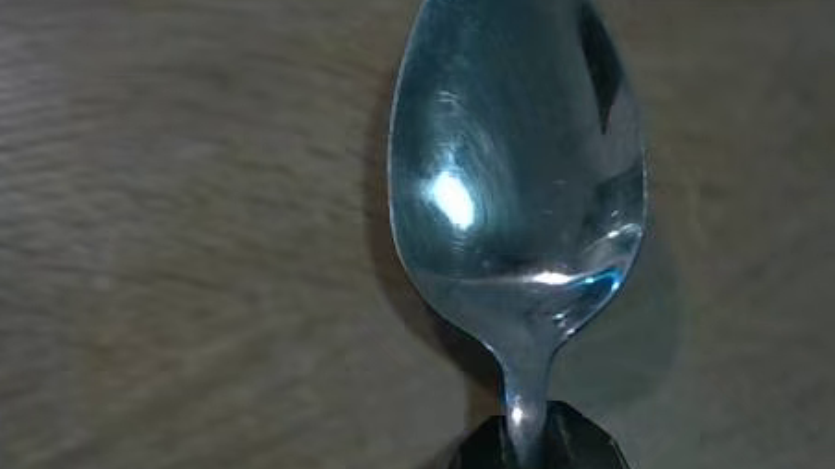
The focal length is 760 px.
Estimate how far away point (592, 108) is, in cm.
10.7
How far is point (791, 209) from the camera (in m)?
0.120
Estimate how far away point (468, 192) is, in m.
0.108
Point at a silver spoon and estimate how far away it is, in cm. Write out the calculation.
Pixel: (514, 124)
Endpoints: (390, 210), (645, 199)
Size in the image = sqrt((645 - 390)^2 + (210 - 199)^2) = 255 px
True size ≈ 3.7 cm
Depth = focal length * true size / size in the image = 760 * 3.7 / 255 = 11.0 cm
